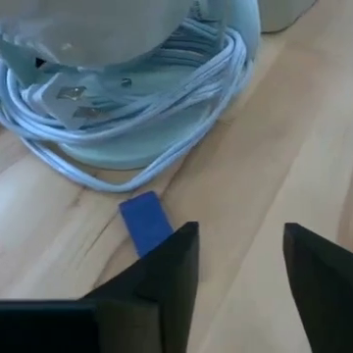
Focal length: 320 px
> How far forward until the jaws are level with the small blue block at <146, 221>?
4.7 cm
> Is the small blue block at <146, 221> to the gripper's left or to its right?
left
